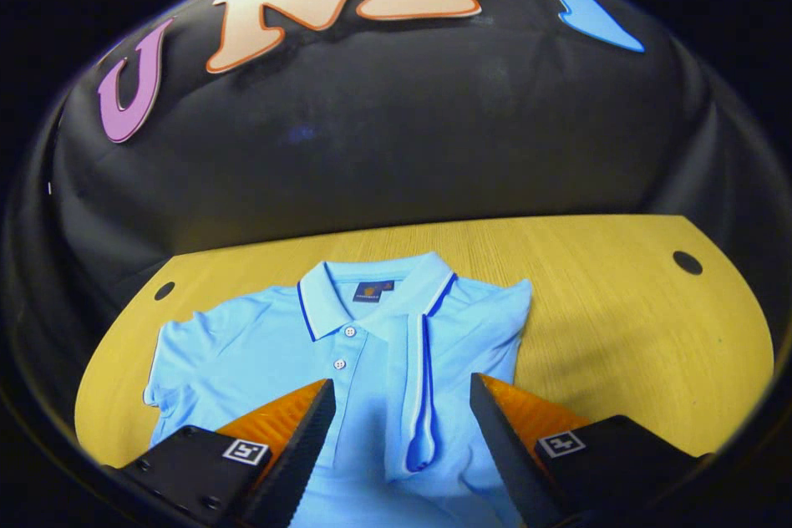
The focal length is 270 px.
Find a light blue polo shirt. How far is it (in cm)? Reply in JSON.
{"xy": [388, 326], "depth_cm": 22.4}
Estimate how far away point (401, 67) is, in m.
0.21
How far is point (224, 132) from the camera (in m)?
0.26
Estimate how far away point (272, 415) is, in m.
0.09
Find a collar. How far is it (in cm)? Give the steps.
Position in the image: (422, 273)
Edges: (301, 305), (452, 270)
Apparent size = √((452 − 301)² + (305 − 270)²) = 155 px
Physical size ≈ 15.9 cm
Distance = focal length × physical size ÷ apparent size = 270 × 15.9 ÷ 155 = 27.7 cm
